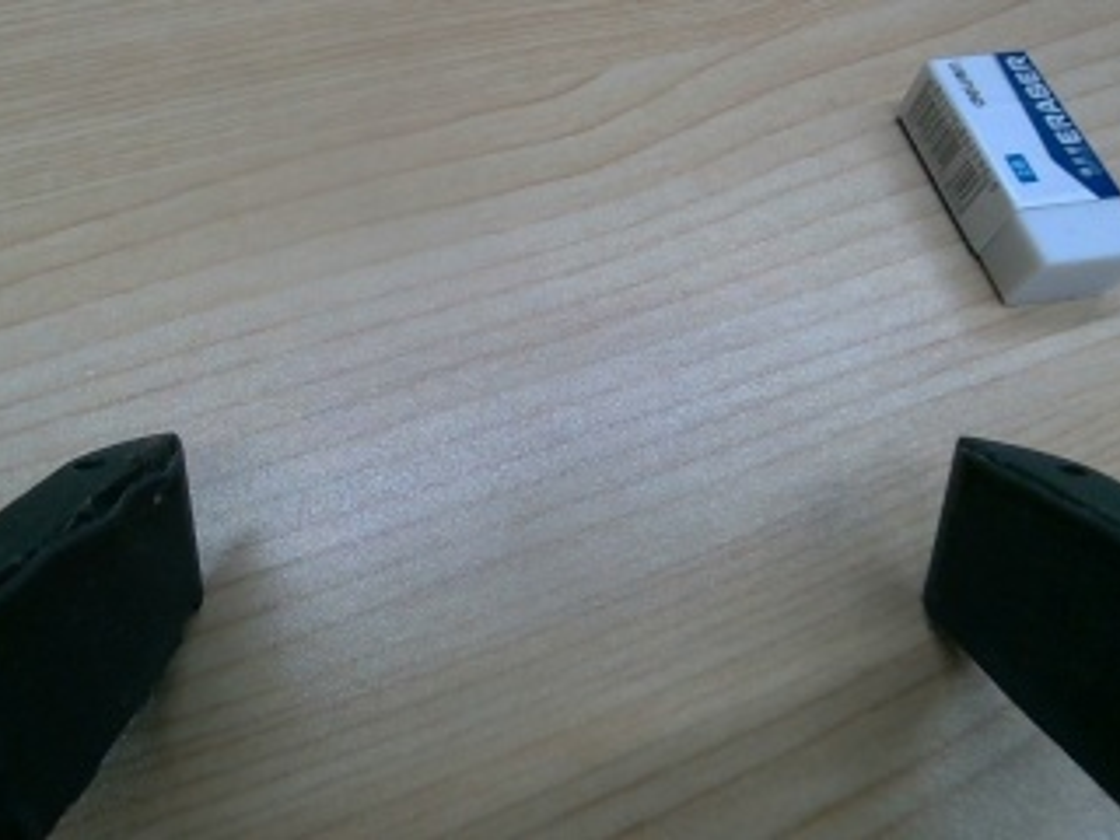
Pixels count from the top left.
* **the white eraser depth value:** 11.3 cm.
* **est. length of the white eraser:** 4.4 cm.
